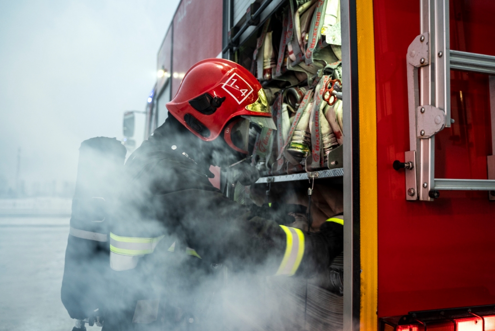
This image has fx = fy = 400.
Operator: The metal shelf and the spot at pixel (x=370, y=264): which is further from the camera?
Robot: the metal shelf
Operator: How far is the red firefighter helmet at (x=220, y=102) to the metal shelf at (x=302, y=176) in centimeters? Roughly is fine.
Robot: 36 cm
Operator: Identify whichever of the spot at pixel (x=88, y=219) and the spot at pixel (x=355, y=86) lies farther from the camera.
Robot: the spot at pixel (x=88, y=219)
Operator: Distance of the red firefighter helmet from the lens in centimeters? Roughly is fine.
Robot: 127 cm
Operator: Compute the norm of the vector from the spot at pixel (x=88, y=219) to the spot at pixel (x=370, y=264). Give it in centimeters. Roughly is fine.
Robot: 80 cm
Operator: Find the distance between the spot at pixel (x=487, y=155) and the camera. Give it in centimeters. Roughly is fine.
Robot: 90 cm
